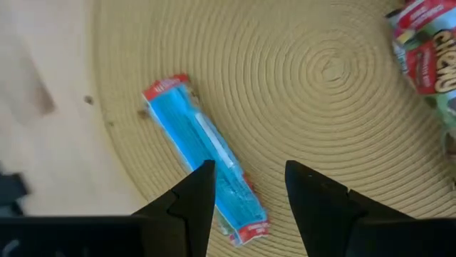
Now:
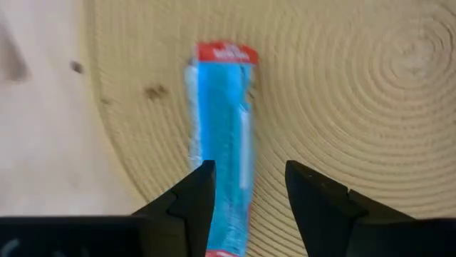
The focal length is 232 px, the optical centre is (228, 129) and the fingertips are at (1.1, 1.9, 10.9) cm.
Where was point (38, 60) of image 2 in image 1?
[61, 96]
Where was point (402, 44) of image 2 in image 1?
[321, 62]
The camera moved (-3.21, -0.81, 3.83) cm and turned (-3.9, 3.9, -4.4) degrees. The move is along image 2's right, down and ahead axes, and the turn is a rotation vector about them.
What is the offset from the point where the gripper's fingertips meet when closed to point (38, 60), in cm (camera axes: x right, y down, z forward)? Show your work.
In image 1: (61, 96)
Lens distortion: small
Without the rotation = (61, 96) rotated by (3.9, -3.9, 4.4) degrees = (37, 63)
Disparity in y = 63 - 60 = 3 px, too small to triangulate
Depth ≈ 14.2 cm
Right of the camera ≈ -11.9 cm
Down from the camera ≈ -4.3 cm
Offset = (right, down, depth) - fingertips = (-11.9, -4.3, 14.2) - (1.1, 1.9, 10.9) = (-13.0, -6.2, 3.3) cm
Between the fingers? no
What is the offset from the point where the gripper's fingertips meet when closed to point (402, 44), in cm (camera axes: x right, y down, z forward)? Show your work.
In image 1: (321, 62)
Lens distortion: small
Without the rotation = (321, 62) rotated by (3.9, -3.9, 4.4) degrees = (310, 53)
Disparity in x = 310 - 402 = -92 px
Pixels from centre = 310 - 228 = 82 px
Depth = (focal length × move right - pixels from centre × move ahead) / disparity = (232 × (-3.21) - 82 × 3.83) / (-92) = (-744.72 - 314.06) / (-92) = -1058.78 / (-92) = 11.5 cm
Right of the camera ≈ 8.8 cm
Down from the camera ≈ -4.3 cm
Offset = (right, down, depth) - fingertips = (8.8, -4.3, 11.5) - (1.1, 1.9, 10.9) = (7.7, -6.2, 0.6) cm
Between the fingers? no
